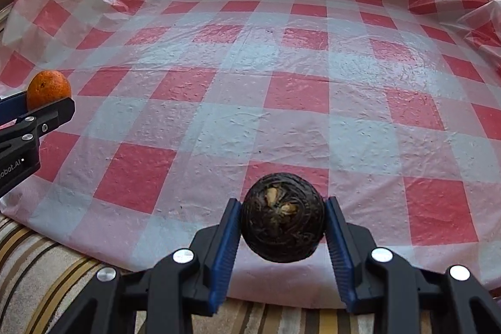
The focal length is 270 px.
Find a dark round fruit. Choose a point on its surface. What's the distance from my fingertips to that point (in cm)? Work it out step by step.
Where the fingertips would meet: at (286, 214), depth ≈ 12.9 cm
Dark round fruit: at (283, 217), depth ≈ 10.3 cm
Ahead = object depth - fingertip depth = 10.3 - 12.9 = -2.6 cm
Right of the fingertips ≈ -0.1 cm
Down from the fingertips ≈ -0.6 cm
Straight-line distance = √(ahead² + right² + down²) = √((-2.6)² + (-0.1)² + (-0.6)²) = 2.7 cm
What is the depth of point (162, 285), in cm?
6.1
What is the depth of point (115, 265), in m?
0.127
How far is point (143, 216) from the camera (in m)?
0.154
